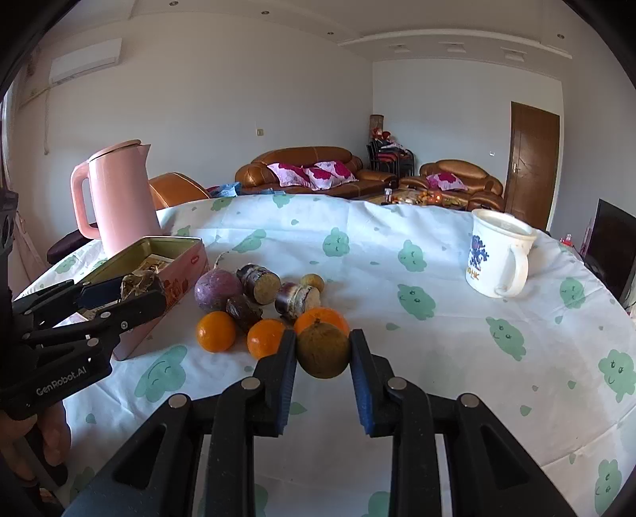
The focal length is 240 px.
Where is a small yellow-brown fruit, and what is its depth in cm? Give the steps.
Position in the image: (323, 350)
Edge pixels: (323, 322), (323, 378)
Size in pixels = 378 - 322 = 56 px
Actual size ~ 2.7 cm
Depth = focal length * actual size / size in pixels = 240 * 2.7 / 56 = 11.6 cm
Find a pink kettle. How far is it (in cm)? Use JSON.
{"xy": [118, 207], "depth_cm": 31.8}
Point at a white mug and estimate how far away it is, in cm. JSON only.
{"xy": [502, 241], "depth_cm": 22.6}
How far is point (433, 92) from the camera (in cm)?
295.5
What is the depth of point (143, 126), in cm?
157.8
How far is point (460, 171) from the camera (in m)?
2.962
